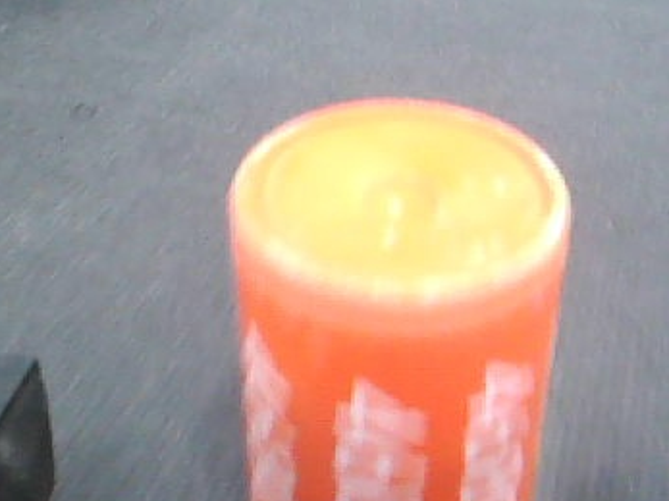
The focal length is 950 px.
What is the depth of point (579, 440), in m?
0.18
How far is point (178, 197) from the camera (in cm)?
24.2
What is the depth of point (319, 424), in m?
0.10
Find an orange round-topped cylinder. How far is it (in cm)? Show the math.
Position in the image: (400, 226)
Endpoints: (243, 372), (548, 372)
Size in the image = 548 − 243 = 305 px
Real size ≈ 3.7 cm
Distance = focal length × real size ÷ size in the image = 950 × 3.7 ÷ 305 = 11.5 cm
